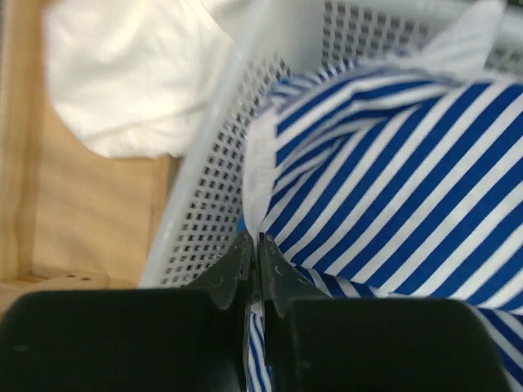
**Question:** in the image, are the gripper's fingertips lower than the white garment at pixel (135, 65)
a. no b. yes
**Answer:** b

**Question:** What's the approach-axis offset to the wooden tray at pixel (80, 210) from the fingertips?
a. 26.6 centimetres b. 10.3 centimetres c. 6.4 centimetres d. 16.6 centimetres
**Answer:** d

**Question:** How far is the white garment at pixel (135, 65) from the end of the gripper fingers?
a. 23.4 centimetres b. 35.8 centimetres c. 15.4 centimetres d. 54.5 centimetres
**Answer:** a

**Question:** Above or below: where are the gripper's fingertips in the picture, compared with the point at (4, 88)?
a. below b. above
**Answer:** a

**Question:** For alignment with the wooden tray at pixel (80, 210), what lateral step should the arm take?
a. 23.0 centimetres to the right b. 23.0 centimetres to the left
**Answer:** b

